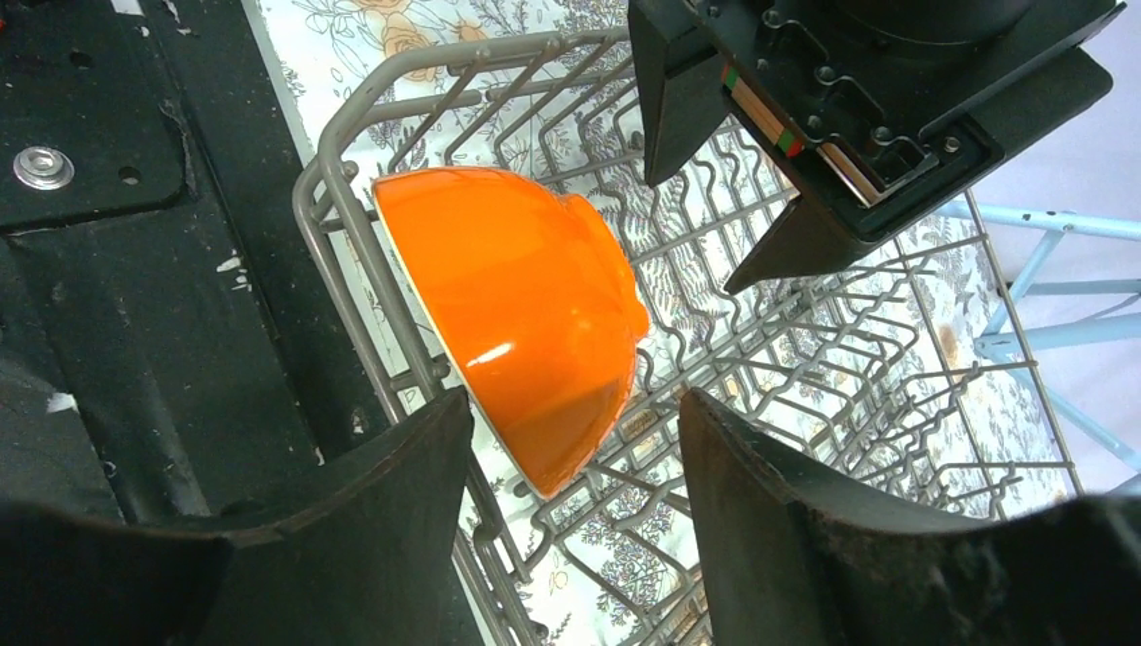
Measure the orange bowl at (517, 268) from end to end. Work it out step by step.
Actual span ≈ 8.5 cm
Edge pixels: (463, 168), (604, 434)
Span in pixels = √((604 − 463)² + (434 − 168)²) = 301 px
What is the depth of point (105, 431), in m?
0.182
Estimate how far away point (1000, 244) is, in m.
0.665
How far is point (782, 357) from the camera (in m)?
0.400
